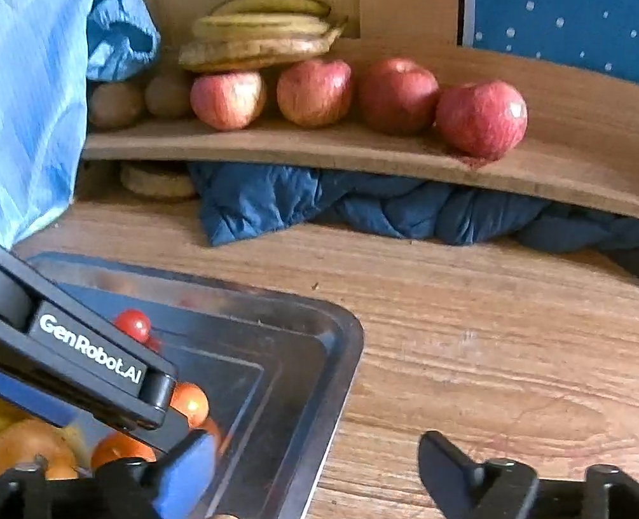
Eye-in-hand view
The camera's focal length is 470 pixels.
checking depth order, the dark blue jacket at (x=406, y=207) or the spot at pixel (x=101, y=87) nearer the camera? The dark blue jacket at (x=406, y=207)
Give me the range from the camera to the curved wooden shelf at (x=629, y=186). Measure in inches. 12.3 in
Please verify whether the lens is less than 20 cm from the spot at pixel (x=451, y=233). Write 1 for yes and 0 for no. 0
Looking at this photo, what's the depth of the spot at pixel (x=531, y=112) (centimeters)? 37.8 cm
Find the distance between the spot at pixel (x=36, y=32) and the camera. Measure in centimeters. 36.3 cm
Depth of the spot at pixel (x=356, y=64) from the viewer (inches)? 15.6 in
